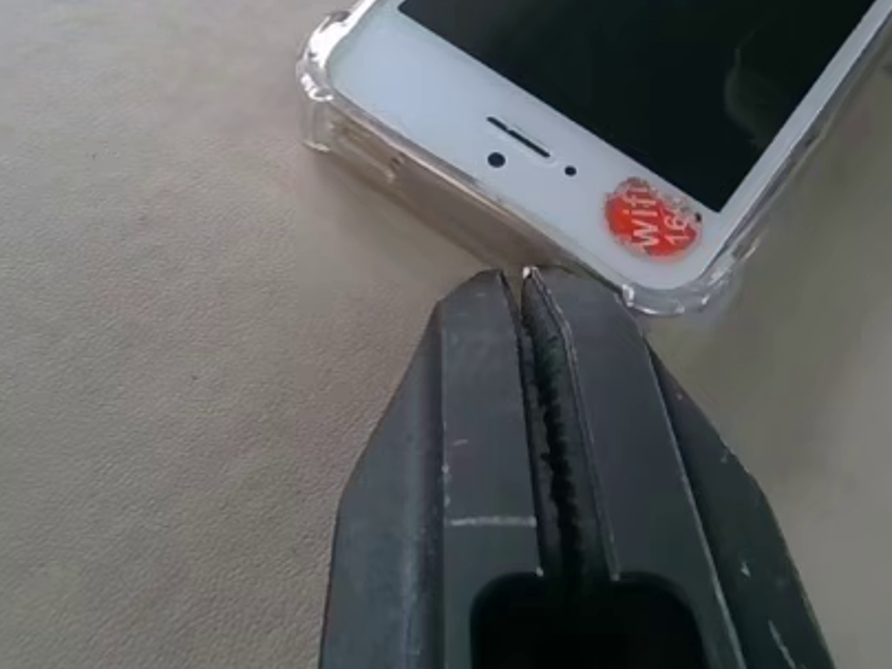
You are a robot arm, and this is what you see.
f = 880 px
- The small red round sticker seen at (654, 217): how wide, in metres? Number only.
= 0.011
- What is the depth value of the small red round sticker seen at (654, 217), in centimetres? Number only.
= 10.7
